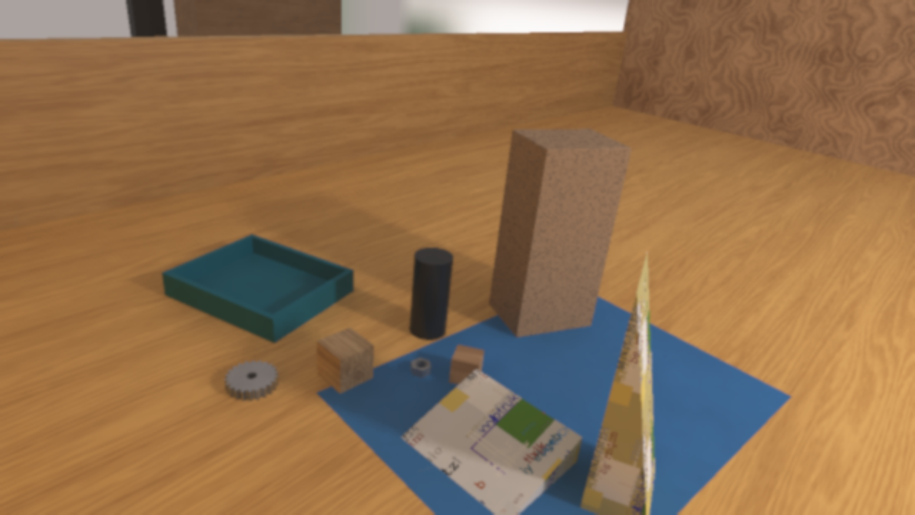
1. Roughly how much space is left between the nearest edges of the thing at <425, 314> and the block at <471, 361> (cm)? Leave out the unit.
4.5
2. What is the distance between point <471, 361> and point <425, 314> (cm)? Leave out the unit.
7.5
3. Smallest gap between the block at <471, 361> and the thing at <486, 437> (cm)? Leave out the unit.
0.5
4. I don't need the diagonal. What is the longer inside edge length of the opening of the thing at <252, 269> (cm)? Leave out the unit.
13.3
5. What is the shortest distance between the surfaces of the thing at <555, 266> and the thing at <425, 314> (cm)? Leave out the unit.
6.3
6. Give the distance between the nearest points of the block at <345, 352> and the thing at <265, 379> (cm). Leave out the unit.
3.2
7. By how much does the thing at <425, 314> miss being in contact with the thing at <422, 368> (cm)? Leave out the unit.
4.1
